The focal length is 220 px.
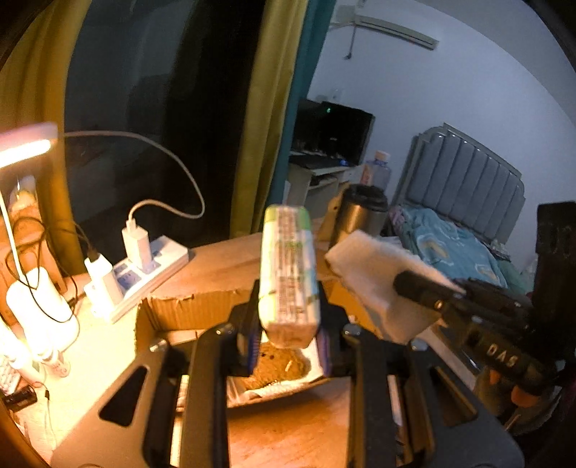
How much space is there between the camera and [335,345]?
0.073 meters

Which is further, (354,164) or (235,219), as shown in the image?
(354,164)

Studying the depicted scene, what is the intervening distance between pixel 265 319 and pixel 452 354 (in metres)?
0.408

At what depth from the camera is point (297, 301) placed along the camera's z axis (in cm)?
8.3

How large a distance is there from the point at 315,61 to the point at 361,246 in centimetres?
157.5

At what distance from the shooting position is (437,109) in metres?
1.419

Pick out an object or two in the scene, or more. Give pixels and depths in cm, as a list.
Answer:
- cardboard box (187, 310): 23.3 cm
- tissue pack (290, 274): 9.0 cm

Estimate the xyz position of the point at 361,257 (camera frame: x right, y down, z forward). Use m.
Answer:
(0.055, 0.018, 0.154)

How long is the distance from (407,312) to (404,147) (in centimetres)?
202.7

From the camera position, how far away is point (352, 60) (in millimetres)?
1487

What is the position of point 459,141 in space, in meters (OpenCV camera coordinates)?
(1.584, -0.831, 1.418)

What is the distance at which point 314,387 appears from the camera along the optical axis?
220 millimetres

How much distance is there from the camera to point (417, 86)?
1.399m

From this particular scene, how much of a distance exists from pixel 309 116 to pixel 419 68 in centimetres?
124.4

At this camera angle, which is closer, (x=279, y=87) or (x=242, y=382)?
(x=242, y=382)

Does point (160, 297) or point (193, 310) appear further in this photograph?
point (193, 310)

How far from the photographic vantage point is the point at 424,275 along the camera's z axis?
0.134 meters

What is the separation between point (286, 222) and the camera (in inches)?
4.26
